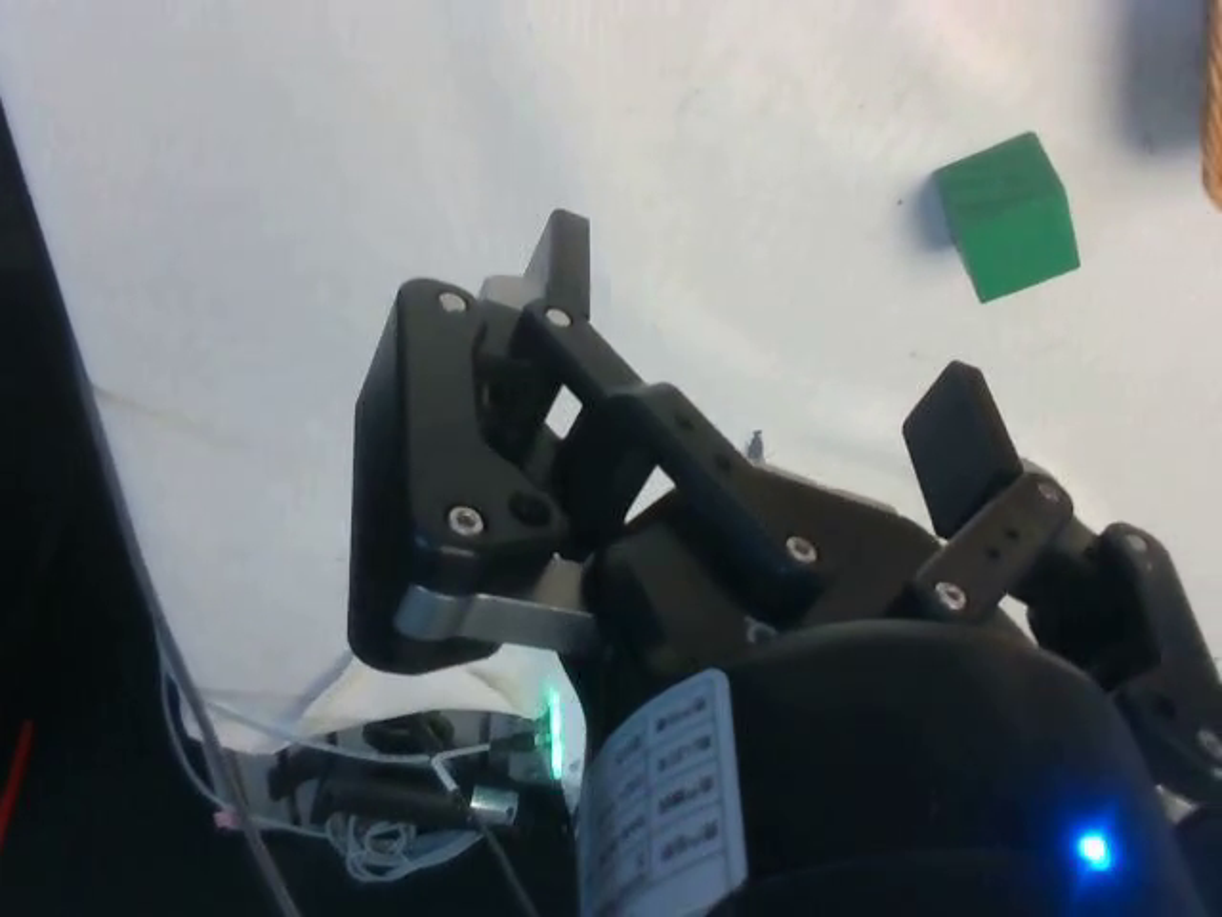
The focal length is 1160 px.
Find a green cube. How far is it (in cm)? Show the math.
Location: (1007, 218)
Endpoints: (984, 152), (1036, 283)
Size in pixels = sqrt((1036 - 984)**2 + (283 - 152)**2) = 141 px
Real size ~ 6.8 cm
Depth = focal length * real size / size in pixels = 1160 * 6.8 / 141 = 55.9 cm
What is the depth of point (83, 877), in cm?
101.2
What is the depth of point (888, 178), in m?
0.574
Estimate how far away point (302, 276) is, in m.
0.597
